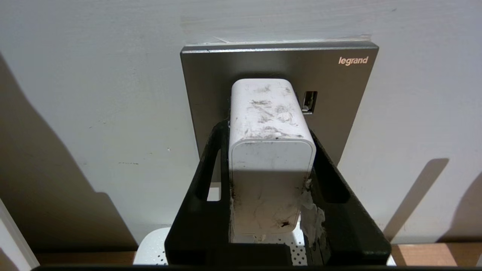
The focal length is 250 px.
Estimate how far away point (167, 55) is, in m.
0.12
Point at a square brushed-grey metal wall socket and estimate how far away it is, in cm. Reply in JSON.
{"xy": [325, 68], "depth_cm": 11.5}
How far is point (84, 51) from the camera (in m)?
0.12
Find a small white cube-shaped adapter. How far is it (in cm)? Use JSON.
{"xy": [272, 145], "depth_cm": 9.0}
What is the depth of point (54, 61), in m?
0.12
